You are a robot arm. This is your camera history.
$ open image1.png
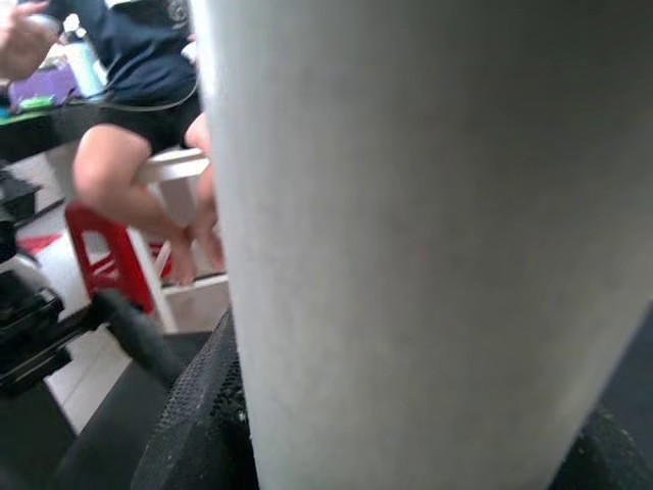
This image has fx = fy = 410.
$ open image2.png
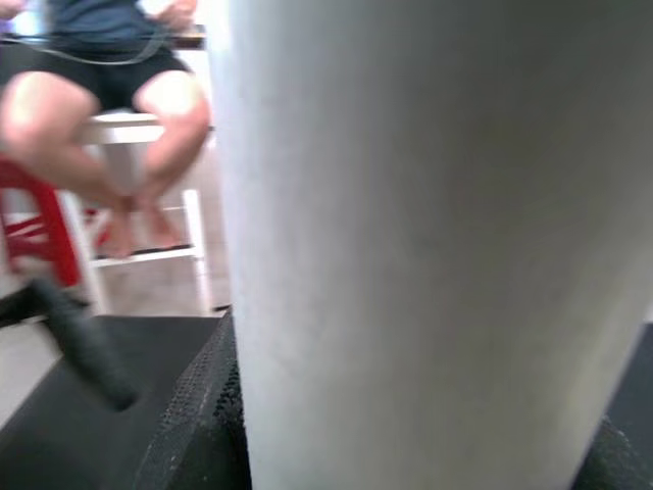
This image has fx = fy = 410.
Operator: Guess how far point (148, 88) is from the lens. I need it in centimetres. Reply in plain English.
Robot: About 97 cm.
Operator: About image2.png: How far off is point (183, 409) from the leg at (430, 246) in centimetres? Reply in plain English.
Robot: About 5 cm.
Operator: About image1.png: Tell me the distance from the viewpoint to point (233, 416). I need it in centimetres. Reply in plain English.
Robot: Roughly 6 cm.
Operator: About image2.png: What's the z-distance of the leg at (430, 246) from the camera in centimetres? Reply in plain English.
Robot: Somewhere near 5 cm.
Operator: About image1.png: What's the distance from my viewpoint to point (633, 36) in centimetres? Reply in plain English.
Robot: Looks like 4 cm.
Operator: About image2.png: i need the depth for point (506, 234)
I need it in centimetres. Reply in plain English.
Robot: Roughly 5 cm.
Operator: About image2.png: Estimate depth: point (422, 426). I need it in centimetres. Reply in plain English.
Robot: It's roughly 6 cm from the lens.
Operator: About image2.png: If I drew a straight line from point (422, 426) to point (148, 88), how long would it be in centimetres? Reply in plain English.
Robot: Somewhere around 108 cm.
